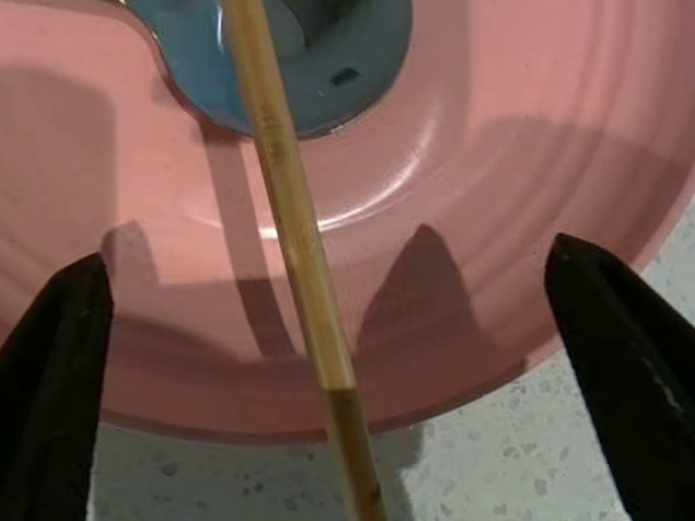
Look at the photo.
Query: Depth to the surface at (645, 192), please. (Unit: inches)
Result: 6.3 in
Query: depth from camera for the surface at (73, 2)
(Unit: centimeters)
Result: 15.1 cm
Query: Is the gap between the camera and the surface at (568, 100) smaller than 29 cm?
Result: Yep
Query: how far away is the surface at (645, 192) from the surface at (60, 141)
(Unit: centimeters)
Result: 12.5 cm
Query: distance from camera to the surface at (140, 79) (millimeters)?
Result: 155 mm
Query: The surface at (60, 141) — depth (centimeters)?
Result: 14.9 cm
